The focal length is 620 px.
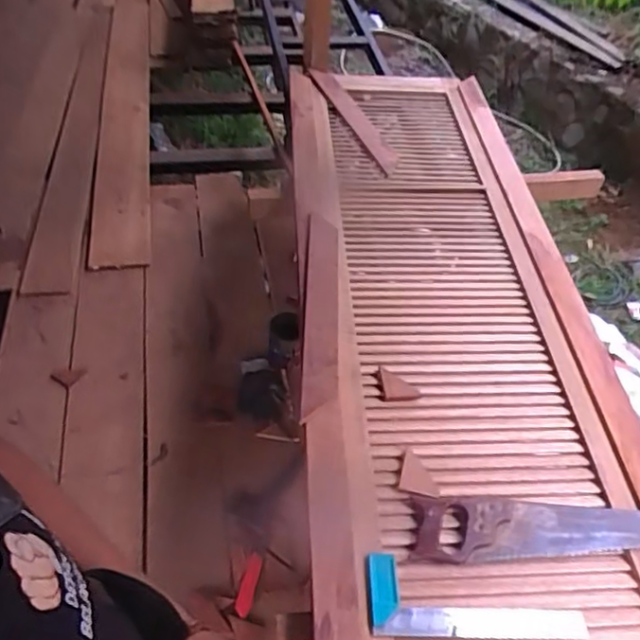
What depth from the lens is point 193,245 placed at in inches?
77.96

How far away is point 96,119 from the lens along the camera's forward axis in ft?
7.017

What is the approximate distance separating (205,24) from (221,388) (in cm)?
139.4

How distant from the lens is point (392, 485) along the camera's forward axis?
102.6cm

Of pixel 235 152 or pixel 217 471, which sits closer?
pixel 217 471

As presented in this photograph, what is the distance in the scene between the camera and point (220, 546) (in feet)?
4.547

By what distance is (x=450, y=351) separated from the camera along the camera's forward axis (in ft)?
4.035

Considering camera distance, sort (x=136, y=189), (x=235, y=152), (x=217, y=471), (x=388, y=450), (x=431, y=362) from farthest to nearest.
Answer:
(x=235, y=152), (x=136, y=189), (x=217, y=471), (x=431, y=362), (x=388, y=450)

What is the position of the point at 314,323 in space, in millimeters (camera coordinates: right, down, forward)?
(-10, 6, 1187)

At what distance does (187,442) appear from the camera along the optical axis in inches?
61.73

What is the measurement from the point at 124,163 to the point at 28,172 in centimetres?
29.2

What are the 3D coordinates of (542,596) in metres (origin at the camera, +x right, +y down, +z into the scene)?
(0.326, 0.407, 0.911)

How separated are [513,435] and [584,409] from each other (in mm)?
160

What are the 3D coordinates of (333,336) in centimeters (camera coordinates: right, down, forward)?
(2.6, 3.1, 116.5)

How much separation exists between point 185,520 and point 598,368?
37.58 inches

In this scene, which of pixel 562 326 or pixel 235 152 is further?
pixel 235 152

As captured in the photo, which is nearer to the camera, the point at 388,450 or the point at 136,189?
the point at 388,450

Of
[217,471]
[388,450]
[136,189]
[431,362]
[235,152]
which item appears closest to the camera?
[388,450]

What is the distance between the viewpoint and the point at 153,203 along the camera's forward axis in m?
1.955

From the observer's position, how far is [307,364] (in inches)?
44.85

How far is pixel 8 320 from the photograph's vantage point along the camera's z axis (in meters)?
1.638

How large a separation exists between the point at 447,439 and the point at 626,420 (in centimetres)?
34.1

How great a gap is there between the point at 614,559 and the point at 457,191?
3.025 feet
